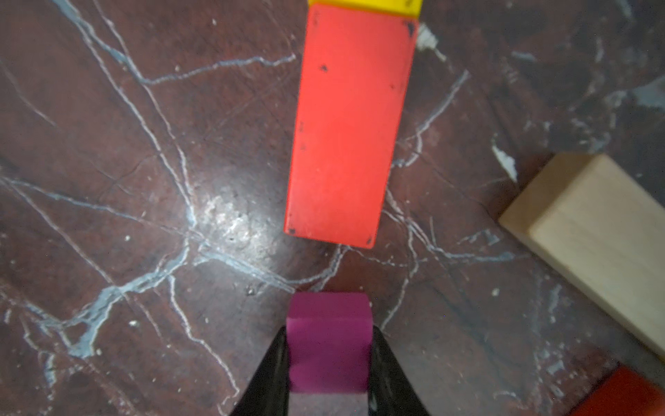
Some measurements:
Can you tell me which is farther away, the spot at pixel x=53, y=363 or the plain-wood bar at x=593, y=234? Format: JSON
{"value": "spot at pixel x=53, y=363"}
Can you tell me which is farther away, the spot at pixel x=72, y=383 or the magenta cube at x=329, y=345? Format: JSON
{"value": "spot at pixel x=72, y=383"}
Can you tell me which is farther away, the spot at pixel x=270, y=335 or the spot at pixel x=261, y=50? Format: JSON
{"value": "spot at pixel x=270, y=335"}
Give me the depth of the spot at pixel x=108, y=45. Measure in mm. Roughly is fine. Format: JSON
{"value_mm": 77}
